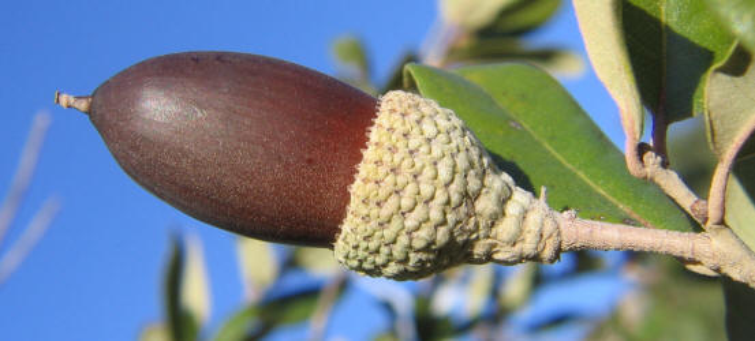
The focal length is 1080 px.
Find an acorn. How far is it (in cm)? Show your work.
Pixel: (318, 162)
Opposite edges: (56, 97), (556, 236)
Size in the image = √((556 - 56)² + (236 - 97)²) = 519 px
True size ≈ 2.7 cm
Depth = focal length × true size / size in the image = 1080 × 2.7 / 519 = 5.6 cm
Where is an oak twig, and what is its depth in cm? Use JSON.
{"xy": [673, 186], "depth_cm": 5.7}
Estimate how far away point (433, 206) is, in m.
0.056
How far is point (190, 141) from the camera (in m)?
0.054
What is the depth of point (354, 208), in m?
0.056
